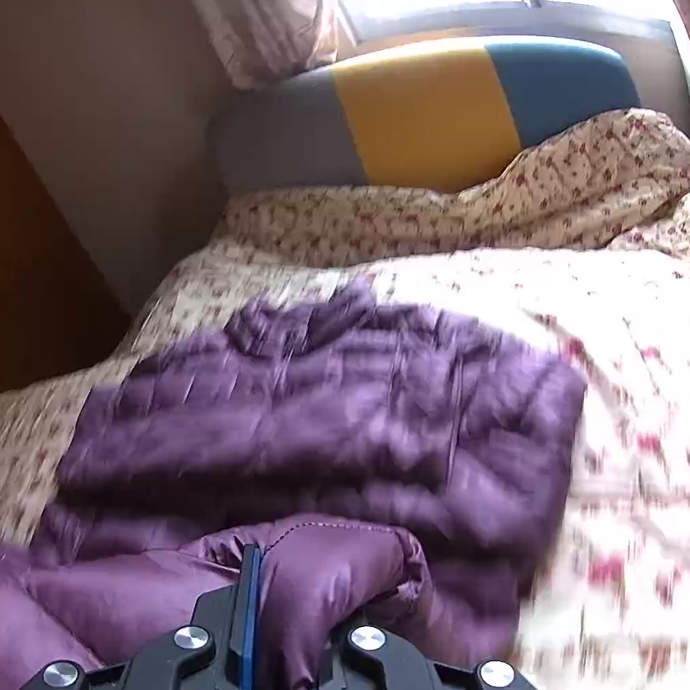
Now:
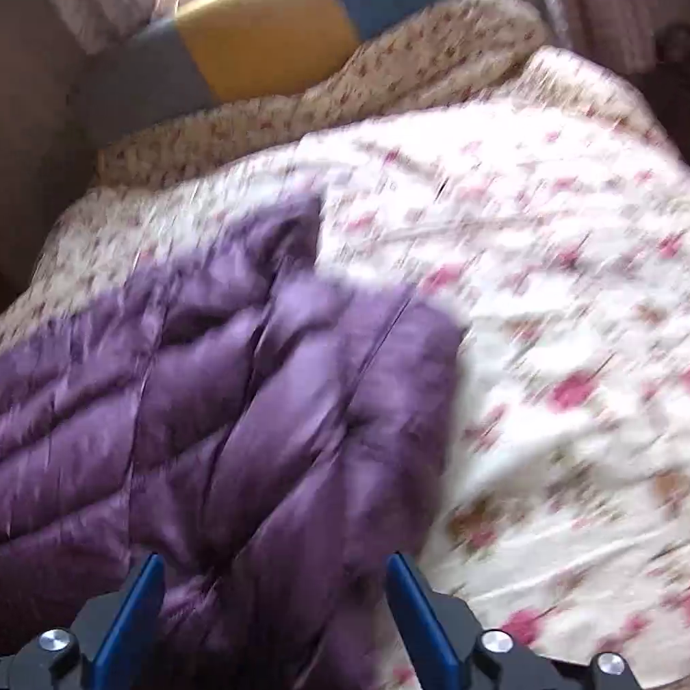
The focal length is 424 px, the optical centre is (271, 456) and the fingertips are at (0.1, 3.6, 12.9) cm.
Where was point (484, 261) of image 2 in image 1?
[646, 550]
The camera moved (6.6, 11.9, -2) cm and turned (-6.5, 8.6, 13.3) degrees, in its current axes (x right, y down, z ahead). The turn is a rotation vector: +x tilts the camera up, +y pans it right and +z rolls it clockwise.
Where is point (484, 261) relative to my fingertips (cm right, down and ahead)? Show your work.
Match in image 1: (646, 550)
Lens distortion: too large to triangulate
Estimated depth ≈ 24.5 cm
Right of the camera ≈ 14.9 cm
Down from the camera ≈ -13.6 cm
From the fingertips = (right, down, depth) - fingertips = (14.9, -13.6, 24.5) - (0.1, 3.6, 12.9) = (14.8, -17.2, 11.6) cm
Between the fingers? no
